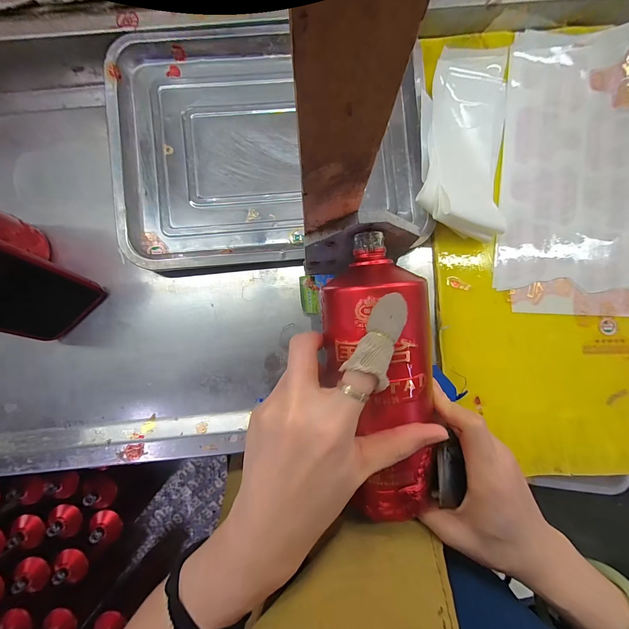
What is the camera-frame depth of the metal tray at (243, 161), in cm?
33.1
